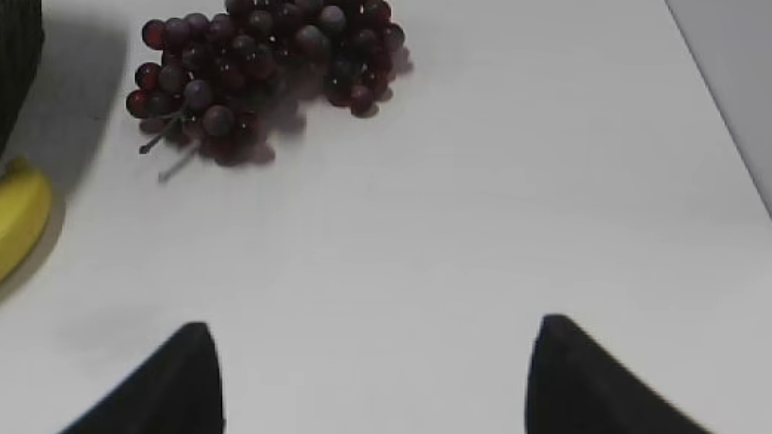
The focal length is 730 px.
1. How far in front of the end effector tip, along its axis, is the grapes seen at (265, 52)? Use inches. Use a full sentence.
Moving straight along its axis, the tool tip reaches the level of the grapes seen at (265, 52) after 11.5 inches.
2. Horizontal alignment with the grapes seen at (265, 52) requires moving which way, left or right? Use a full sentence.
Relative to the end effector, the grapes seen at (265, 52) falls on the left.
